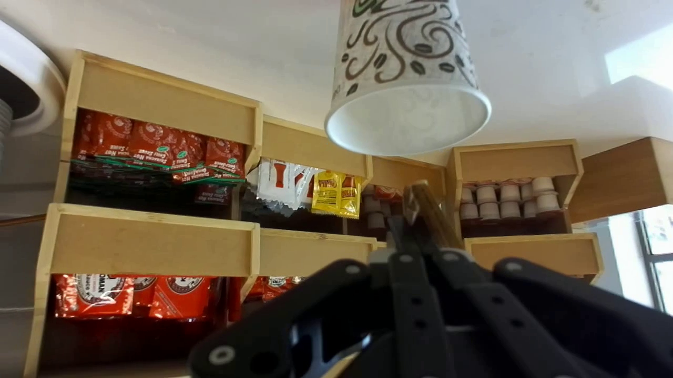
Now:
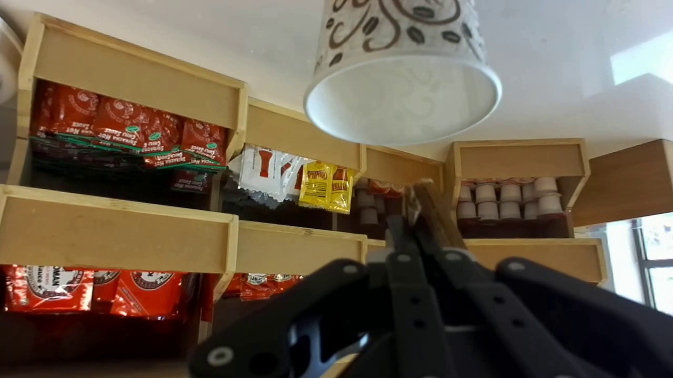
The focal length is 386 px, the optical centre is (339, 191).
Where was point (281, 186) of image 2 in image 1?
[295, 195]
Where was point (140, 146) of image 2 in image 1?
[169, 164]
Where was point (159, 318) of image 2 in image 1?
[190, 320]
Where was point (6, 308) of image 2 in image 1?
[56, 314]
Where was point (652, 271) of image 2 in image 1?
[658, 265]
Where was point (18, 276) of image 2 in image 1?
[69, 284]
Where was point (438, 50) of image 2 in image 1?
[437, 79]
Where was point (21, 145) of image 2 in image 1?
[64, 167]
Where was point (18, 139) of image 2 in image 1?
[61, 162]
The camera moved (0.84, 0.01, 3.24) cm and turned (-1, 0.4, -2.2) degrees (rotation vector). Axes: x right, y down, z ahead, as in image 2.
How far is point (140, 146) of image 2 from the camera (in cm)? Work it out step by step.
Match in image 1: (169, 164)
Lens distortion: small
Corrected for the turn = (169, 164) rotated by (1, -0.4, 2.2) degrees = (167, 151)
Shift in x = 167 - 140 = 27 px
Pixels from centre = 167 - 339 = -172 px
Depth = (focal length × move right - pixels from centre × move ahead) / shift = (386 × 0.84 - (-172) × 3.24) / 27 = (324.24 - (-557.28)) / 27 = 881.52 / 27 = 32.6 cm
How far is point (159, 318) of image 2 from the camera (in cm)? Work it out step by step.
Match in image 1: (190, 320)
Lens distortion: small
Corrected for the turn = (190, 320) rotated by (1, -0.4, 2.2) degrees = (183, 307)
Shift in x = 183 - 159 = 24 px
Pixels from centre = 183 - 339 = -156 px
Depth = (focal length × move right - pixels from centre × move ahead) / shift = (386 × 0.84 - (-156) × 3.24) / 24 = (324.24 - (-505.44)) / 24 = 829.68 / 24 = 34.6 cm
